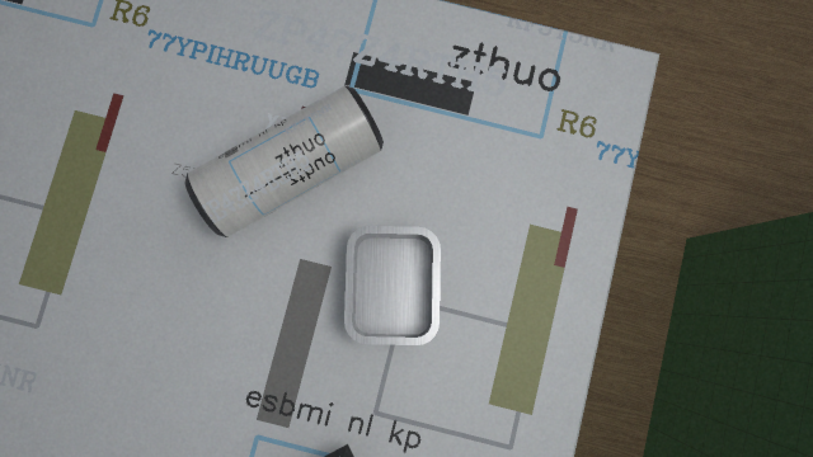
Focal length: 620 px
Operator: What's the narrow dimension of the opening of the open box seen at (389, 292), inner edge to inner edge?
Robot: ~2.1in
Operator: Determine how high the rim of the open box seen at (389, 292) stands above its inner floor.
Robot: ~1.3in
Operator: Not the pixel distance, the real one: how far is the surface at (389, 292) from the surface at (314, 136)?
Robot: ~4.9in
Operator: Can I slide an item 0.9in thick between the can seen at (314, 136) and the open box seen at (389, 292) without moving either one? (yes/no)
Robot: Yes
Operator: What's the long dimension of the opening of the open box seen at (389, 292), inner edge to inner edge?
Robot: ~2.8in
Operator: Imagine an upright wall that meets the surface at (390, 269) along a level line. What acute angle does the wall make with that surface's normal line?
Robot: ~0°
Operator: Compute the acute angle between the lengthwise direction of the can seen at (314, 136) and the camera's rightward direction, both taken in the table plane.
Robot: ~30°
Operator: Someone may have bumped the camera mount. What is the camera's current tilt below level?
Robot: ~83°
